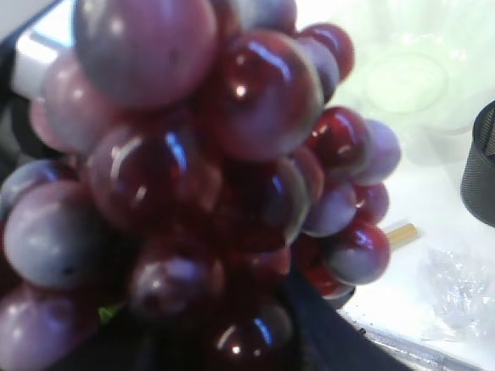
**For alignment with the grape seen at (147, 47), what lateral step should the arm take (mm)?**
left: 11 mm

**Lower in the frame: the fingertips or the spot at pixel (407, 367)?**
the spot at pixel (407, 367)

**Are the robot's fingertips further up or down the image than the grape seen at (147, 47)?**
down

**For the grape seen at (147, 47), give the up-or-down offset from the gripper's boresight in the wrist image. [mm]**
up: 66 mm

